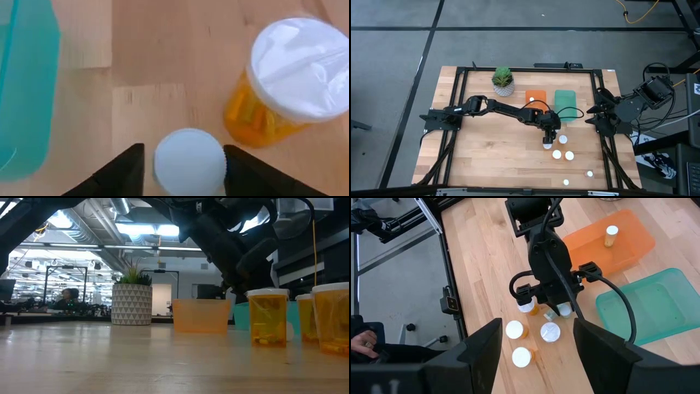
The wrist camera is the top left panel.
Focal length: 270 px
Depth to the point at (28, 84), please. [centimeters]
The estimated depth of the point at (28, 84) from the camera is 12.8 cm.
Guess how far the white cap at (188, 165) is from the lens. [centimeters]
The white cap at (188, 165) has a depth from the camera of 9.6 cm.
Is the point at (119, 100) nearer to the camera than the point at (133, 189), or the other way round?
Looking at the point at (133, 189) and the point at (119, 100), the camera sits closer to the point at (133, 189).
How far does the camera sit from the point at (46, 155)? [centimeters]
In camera coordinates, the point at (46, 155) has a depth of 15.3 cm.
